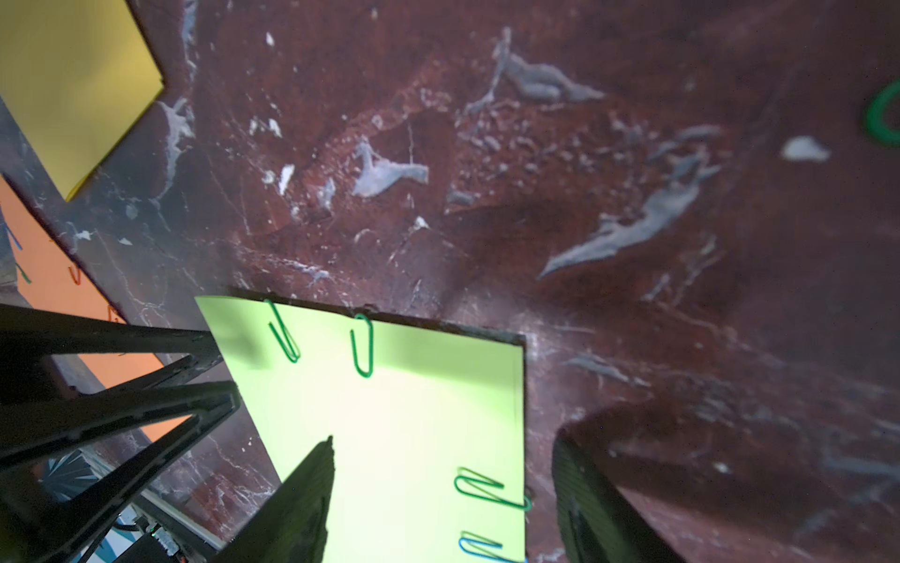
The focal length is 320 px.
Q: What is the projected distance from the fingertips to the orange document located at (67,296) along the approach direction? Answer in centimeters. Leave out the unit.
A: 15.2
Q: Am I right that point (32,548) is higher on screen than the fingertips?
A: no
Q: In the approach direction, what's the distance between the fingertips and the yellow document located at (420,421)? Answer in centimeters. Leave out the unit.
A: 2.1
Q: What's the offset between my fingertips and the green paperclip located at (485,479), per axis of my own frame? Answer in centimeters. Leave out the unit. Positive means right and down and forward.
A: (1.5, 2.4, 0.9)
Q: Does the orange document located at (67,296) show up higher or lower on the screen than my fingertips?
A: higher
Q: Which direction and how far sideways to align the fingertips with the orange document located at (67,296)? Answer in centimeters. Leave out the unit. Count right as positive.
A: -29.8
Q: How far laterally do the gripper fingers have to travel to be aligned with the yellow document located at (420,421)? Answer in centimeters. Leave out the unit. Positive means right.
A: -0.9
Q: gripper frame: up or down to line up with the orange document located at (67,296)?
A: down
